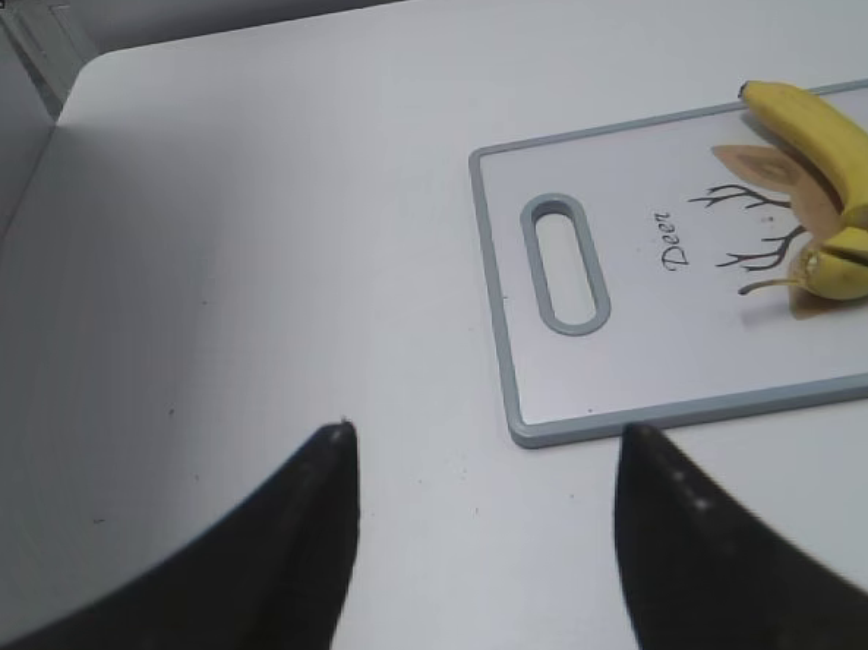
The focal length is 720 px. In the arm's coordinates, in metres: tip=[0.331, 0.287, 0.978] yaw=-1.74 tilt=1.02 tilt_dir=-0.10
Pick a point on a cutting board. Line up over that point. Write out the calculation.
Cutting board: pixel (688, 207)
Going straight down, the gripper lands: below the image
Offset right in the image ≈ 0.106 m
Offset up in the image ≈ 0.257 m
Image right, in the arm's axes = (cos(yaw), sin(yaw)) = (cos(-1.74), sin(-1.74)) = (-0.168, -0.986)
Image up, in the arm's axes = (-sin(yaw), cos(yaw)) = (0.986, -0.168)
Move = offset right · image right + offset up · image up = 0.106 · (-0.168, -0.986) + 0.257 · (0.986, -0.168) = (0.236, -0.148) m
Goal = tip + move = (0.331, 0.287) + (0.236, -0.148) = (0.567, 0.139) m
Length of the move = √(0.236² + (-0.148)²) = 0.279 m
Already lined up (within 0.02 m)? 0.279 ≥ 0.02, so no
